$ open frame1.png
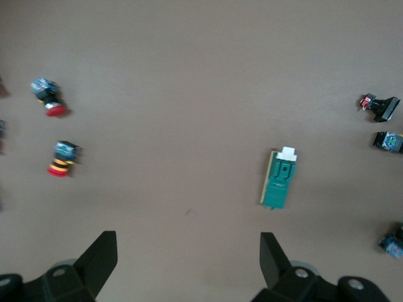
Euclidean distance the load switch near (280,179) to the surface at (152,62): 0.373 m
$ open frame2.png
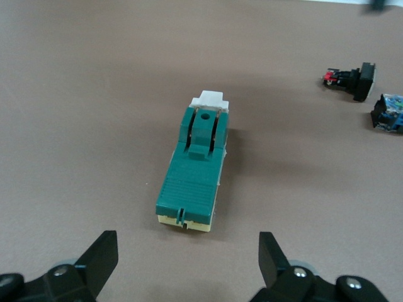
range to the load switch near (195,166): 0.206 m
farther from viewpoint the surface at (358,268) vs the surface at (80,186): The surface at (80,186)
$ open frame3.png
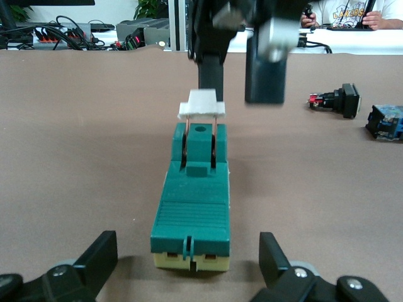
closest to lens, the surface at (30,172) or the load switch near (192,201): The load switch near (192,201)
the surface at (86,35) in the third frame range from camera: 0.802 m
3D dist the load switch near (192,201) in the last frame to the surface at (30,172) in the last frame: 0.165 m
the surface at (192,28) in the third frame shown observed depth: 0.210 m
